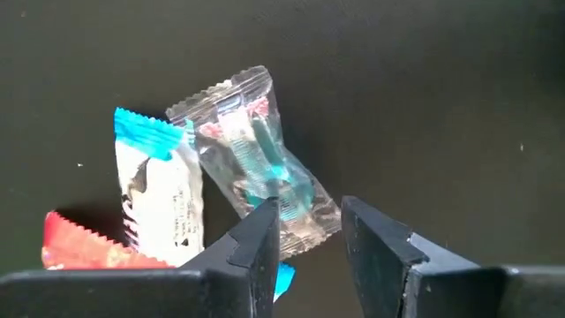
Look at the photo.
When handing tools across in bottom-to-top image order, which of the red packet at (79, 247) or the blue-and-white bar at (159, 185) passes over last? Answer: the blue-and-white bar
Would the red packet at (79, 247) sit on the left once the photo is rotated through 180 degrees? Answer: no
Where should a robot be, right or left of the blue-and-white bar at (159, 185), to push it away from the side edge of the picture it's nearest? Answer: left
